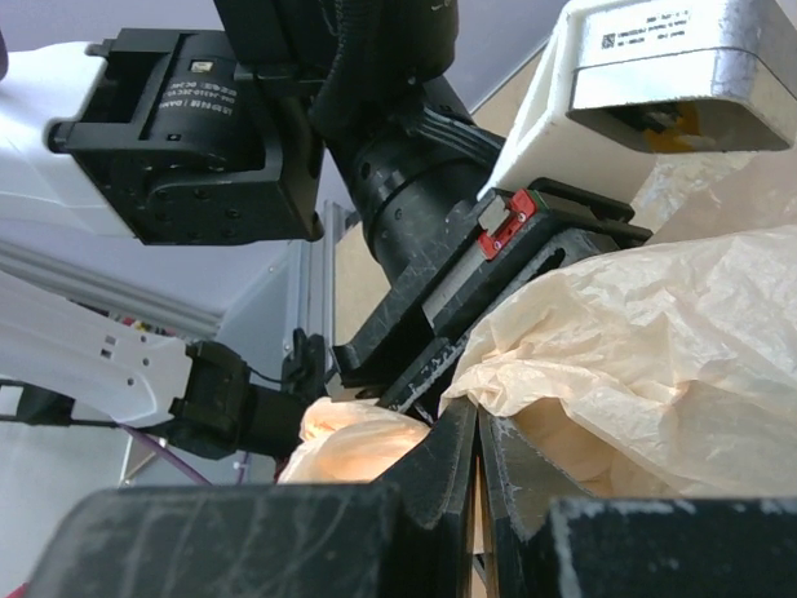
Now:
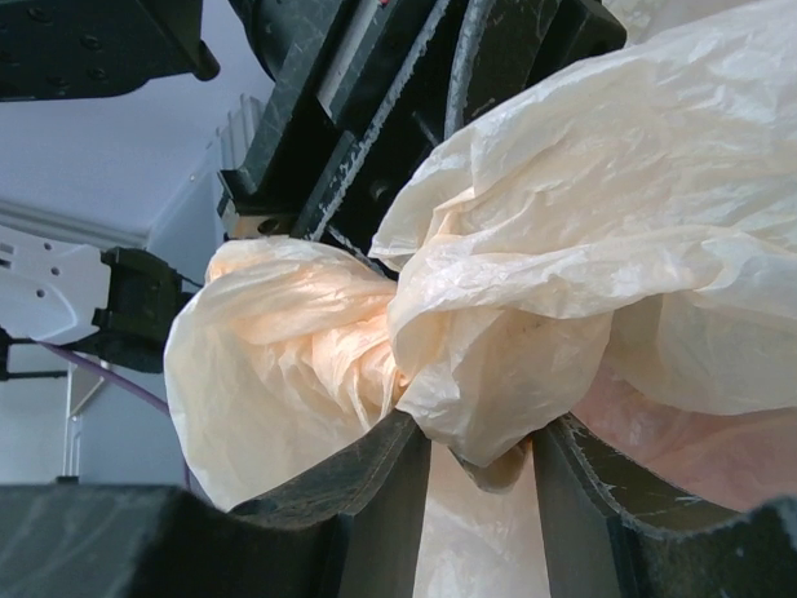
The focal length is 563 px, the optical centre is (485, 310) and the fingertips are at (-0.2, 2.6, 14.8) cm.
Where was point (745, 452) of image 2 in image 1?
out of view
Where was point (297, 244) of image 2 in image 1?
[385, 413]
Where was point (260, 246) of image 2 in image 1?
[351, 408]
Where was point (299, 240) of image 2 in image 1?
[386, 410]
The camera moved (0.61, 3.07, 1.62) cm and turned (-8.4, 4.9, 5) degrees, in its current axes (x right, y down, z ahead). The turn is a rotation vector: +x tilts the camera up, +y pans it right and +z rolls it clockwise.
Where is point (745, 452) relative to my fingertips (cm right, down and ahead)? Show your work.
In image 1: out of view, so can't triangulate
Depth ≈ 20.2 cm
Right of the camera = (x − centre x) × depth ÷ focal length = (745 − 485) × 20.2 ÷ 563 = 9.3 cm
Down from the camera = (y − centre y) × depth ÷ focal length = (452 − 310) × 20.2 ÷ 563 = 5.1 cm
Offset = (right, down, depth) − fingertips = (9.3, 5.1, 20.2) − (-0.2, 2.6, 14.8) = (9.5, 2.5, 5.4) cm
Would closing now pinch that exact spot? no
